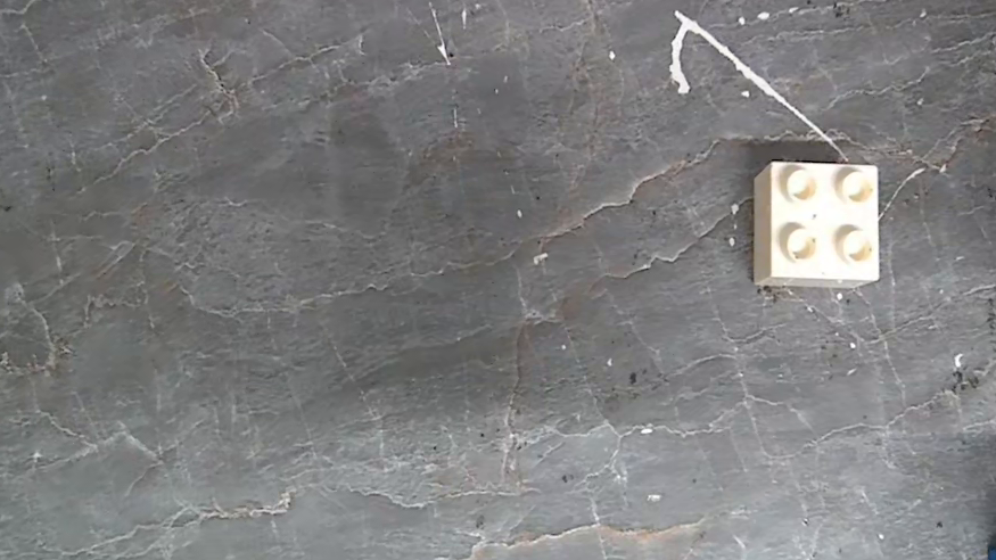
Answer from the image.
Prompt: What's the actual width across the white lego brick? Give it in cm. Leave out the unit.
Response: 3.5

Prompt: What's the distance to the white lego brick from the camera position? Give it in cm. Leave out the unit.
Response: 21.9

